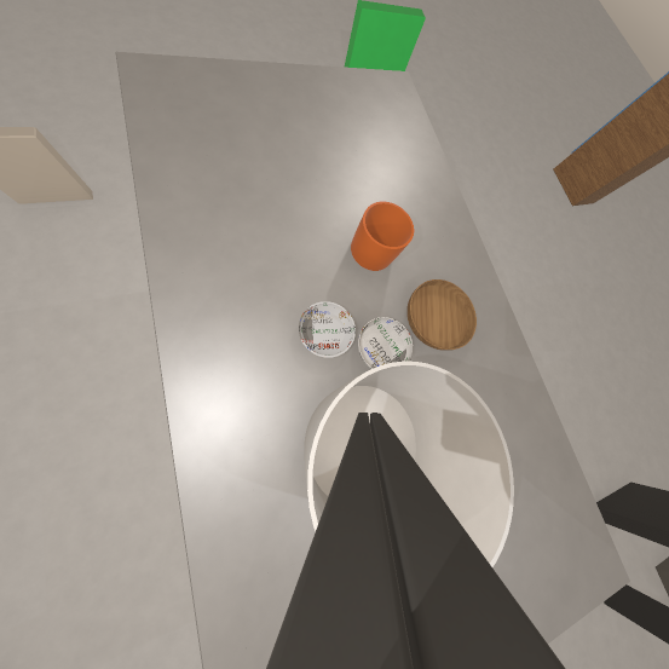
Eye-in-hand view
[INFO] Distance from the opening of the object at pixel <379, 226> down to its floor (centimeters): 7.6
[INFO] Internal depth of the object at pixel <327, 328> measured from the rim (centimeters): 1.2
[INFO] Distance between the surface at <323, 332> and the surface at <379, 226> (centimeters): 23.4
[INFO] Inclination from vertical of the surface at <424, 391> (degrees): 5
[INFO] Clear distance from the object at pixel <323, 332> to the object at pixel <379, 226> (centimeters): 9.8
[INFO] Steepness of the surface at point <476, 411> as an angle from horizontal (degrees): 86
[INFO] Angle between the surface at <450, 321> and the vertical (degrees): 90
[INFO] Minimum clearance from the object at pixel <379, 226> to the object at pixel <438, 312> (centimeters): 6.6
